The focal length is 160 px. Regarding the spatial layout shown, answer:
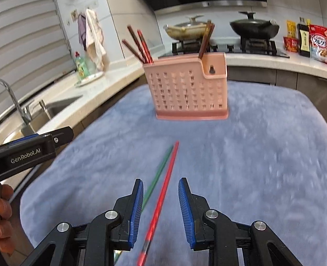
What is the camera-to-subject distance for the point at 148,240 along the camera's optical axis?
175 millimetres

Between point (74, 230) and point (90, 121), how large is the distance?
0.55 meters

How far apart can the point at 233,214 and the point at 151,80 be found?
320mm

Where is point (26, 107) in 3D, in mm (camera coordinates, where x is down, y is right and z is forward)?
(-159, -752, 649)

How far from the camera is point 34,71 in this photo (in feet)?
2.44

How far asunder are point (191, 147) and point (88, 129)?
32.7cm

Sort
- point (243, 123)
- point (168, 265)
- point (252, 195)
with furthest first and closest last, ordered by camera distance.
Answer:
point (243, 123) > point (252, 195) > point (168, 265)

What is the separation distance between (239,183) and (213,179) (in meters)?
0.04

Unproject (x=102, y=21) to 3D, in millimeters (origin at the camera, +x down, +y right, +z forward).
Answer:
(-679, -361, 749)

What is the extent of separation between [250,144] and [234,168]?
0.232 feet

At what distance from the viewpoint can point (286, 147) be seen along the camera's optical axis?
24.8 cm

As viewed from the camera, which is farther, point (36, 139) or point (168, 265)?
point (168, 265)

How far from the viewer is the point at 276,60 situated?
1.802 feet

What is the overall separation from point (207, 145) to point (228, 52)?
0.67m

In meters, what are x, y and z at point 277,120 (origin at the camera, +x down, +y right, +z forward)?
(-0.034, 0.271, 0.315)

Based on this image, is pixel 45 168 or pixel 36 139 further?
pixel 45 168

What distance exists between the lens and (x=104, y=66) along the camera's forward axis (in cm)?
94.0

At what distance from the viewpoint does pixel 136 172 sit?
11.15 inches

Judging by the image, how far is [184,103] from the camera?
370 millimetres

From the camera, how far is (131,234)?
0.206ft

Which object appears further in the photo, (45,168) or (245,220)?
(45,168)

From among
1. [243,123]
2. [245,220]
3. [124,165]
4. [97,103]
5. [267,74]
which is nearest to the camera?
[245,220]

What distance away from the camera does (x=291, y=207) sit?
0.16 meters
